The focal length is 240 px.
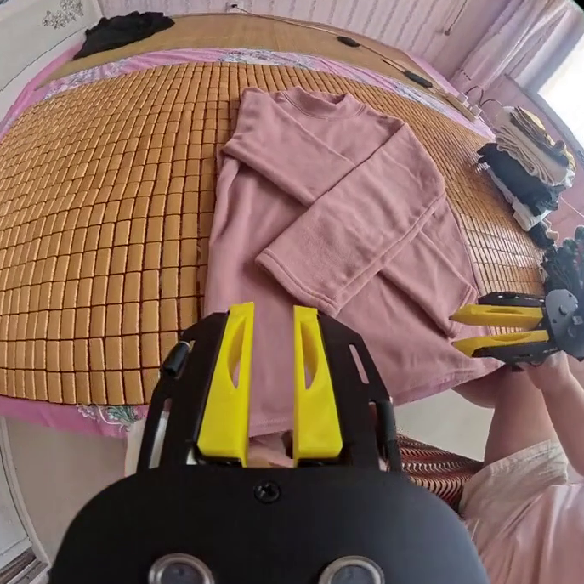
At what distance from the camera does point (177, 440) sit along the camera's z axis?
0.06m

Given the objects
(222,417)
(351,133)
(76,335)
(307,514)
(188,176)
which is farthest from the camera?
(351,133)

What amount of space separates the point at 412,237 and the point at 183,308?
35.6 cm

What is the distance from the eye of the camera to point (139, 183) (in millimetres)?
319

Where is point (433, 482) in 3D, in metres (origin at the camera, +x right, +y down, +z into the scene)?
(0.252, 0.323, 0.291)

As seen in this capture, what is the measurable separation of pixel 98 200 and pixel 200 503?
1.420ft

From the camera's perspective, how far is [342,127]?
474 millimetres

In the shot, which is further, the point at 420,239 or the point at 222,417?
the point at 420,239

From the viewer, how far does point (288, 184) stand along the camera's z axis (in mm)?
344

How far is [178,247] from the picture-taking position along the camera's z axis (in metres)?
0.30

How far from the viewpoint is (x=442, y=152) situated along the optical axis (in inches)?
22.90

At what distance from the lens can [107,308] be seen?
0.25m

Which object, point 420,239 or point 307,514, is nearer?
point 307,514

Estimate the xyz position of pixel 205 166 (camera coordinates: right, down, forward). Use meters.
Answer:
(-0.141, -0.212, 0.353)

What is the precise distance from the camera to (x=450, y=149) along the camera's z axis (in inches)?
24.18

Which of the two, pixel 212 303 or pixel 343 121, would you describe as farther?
pixel 343 121

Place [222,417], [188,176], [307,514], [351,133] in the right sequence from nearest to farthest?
[307,514] < [222,417] < [188,176] < [351,133]

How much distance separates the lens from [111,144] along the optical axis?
1.084 ft

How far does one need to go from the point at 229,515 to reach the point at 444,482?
0.48m

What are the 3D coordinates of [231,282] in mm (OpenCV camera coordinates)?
(-74, -12, 287)

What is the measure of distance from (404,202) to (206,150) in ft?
1.18

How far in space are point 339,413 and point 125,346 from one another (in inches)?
11.05

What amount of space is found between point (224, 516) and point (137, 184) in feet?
1.41
